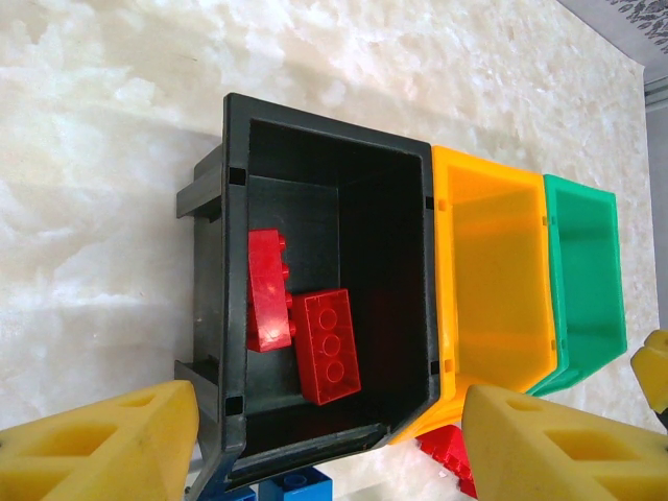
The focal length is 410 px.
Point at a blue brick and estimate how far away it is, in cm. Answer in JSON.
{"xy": [307, 484], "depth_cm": 22.5}
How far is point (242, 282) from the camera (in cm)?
16.3
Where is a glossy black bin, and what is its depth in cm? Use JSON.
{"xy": [344, 188], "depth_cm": 27.9}
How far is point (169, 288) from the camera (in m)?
0.222
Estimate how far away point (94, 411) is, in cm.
7.4
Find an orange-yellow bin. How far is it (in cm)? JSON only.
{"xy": [497, 341], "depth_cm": 31.6}
